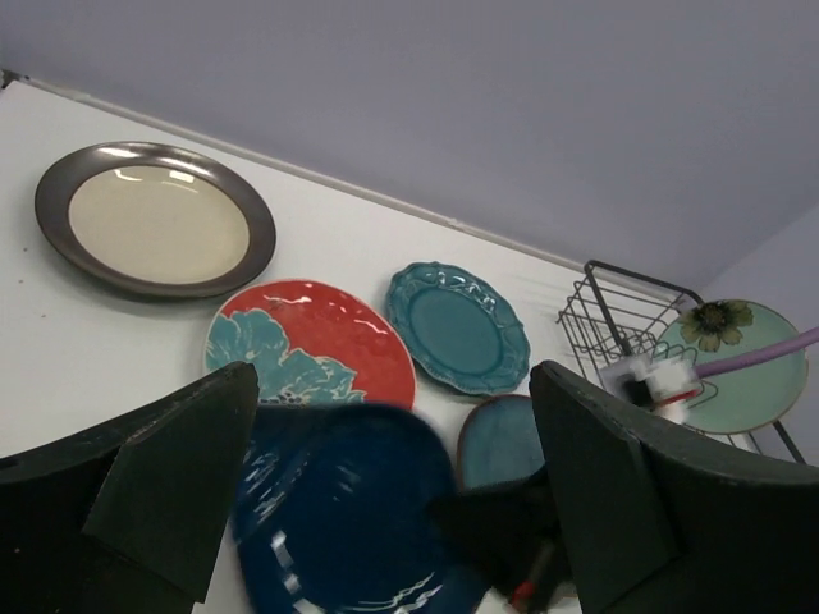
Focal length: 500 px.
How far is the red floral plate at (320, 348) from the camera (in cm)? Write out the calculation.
Actual size: about 20.1 cm
Edges: (208, 338), (404, 346)
Size in pixels = sqrt((404 - 208)^2 + (346 - 338)^2) = 196 px
Distance = focal length * actual size / size in pixels = 500 * 20.1 / 196 = 51.3 cm
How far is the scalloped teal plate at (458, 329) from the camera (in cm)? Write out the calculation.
Actual size: about 20.1 cm
Edges: (402, 272), (516, 386)
Size in pixels = sqrt((516 - 402)^2 + (386 - 272)^2) = 161 px
Distance = focal length * actual size / size in pixels = 500 * 20.1 / 161 = 62.4 cm
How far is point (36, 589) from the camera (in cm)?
6.6
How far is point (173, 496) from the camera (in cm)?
9.9
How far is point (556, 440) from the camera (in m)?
0.128
